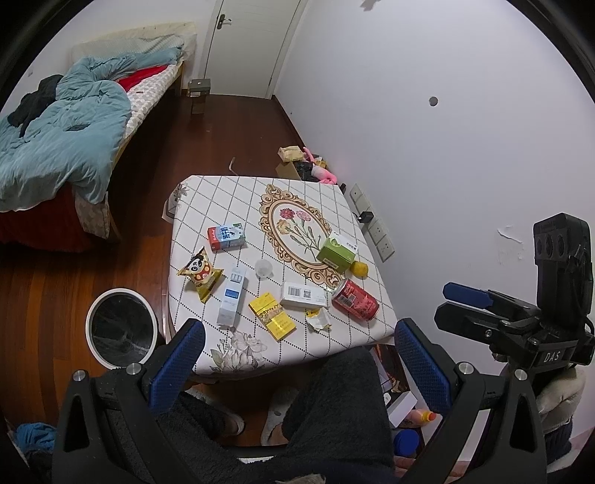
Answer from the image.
**Using the small milk carton at pixel x=225, y=236 as the origin, is the round white bin at pixel x=121, y=328 up or down along the image's vertical axis?
A. up
B. down**
B.

**Direction check: does moving the lemon at pixel x=358, y=268 to the small milk carton at pixel x=225, y=236 mean going left or right in the image?
A. right
B. left**
B.

**The panda snack bag at pixel x=200, y=274 is where the crumpled wrapper at pixel x=317, y=321 has to end up. Which way does it move, left or right?
A. right
B. left**
B.

**hey, in this photo is the small milk carton at pixel x=225, y=236 on the left or right side of the red can at pixel x=354, y=301?
A. right
B. left**
B.

**what move in the camera's directions, left/right, up/down and forward/back, gets the tall white-and-blue box at pixel x=232, y=293 to where the green box at pixel x=337, y=252 is?
A. left by 0.23 m, then up by 0.08 m, then forward by 0.12 m
B. right by 0.23 m, then down by 0.08 m, then forward by 0.12 m
C. left by 0.23 m, then down by 0.08 m, then forward by 0.12 m
D. right by 0.23 m, then up by 0.08 m, then forward by 0.12 m**
D.

**Which way must the round white bin at pixel x=121, y=328 move to be centred horizontally in the photo, right or left?
A. right
B. left**
A.

